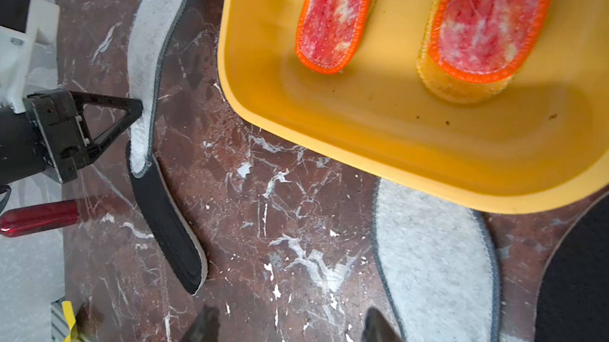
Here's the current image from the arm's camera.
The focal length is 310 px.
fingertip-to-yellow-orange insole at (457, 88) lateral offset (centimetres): right 11.2
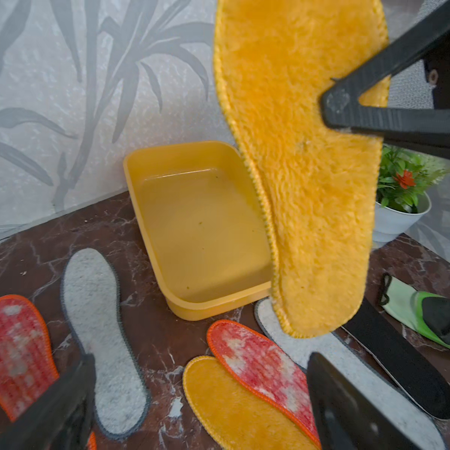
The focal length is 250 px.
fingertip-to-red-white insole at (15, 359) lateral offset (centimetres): left 22.9
